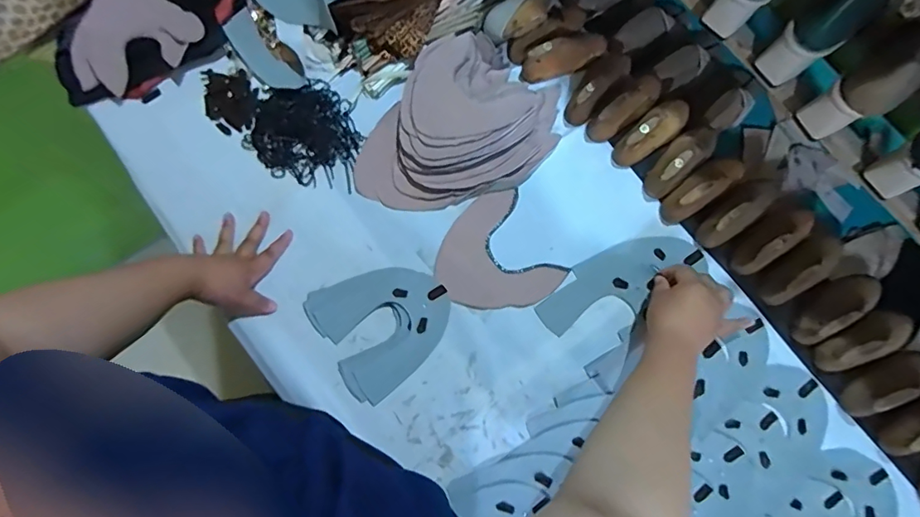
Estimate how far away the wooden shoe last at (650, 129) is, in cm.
69.5
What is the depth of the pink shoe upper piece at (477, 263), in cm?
67.8
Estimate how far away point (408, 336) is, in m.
0.646
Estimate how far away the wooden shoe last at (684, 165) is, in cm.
68.2
